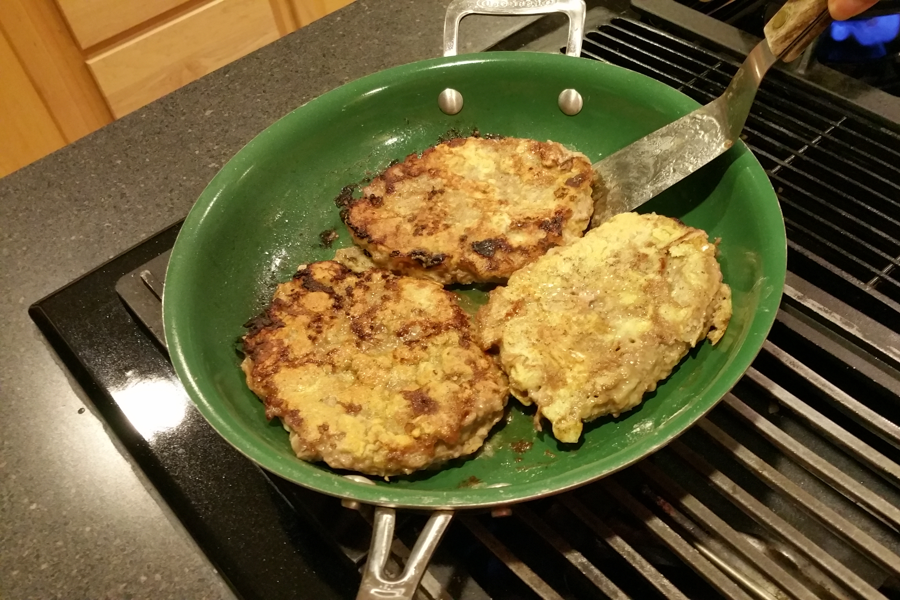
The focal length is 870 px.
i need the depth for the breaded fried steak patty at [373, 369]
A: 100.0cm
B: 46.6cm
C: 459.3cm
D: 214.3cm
B
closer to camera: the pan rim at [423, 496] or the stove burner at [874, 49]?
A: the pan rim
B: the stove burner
A
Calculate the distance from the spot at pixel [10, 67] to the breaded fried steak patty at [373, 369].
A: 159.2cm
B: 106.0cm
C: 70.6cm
C
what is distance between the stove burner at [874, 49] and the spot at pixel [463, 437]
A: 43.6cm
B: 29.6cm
A
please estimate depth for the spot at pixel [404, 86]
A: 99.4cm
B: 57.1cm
B
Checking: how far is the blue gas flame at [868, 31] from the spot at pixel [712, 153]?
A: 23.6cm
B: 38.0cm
A
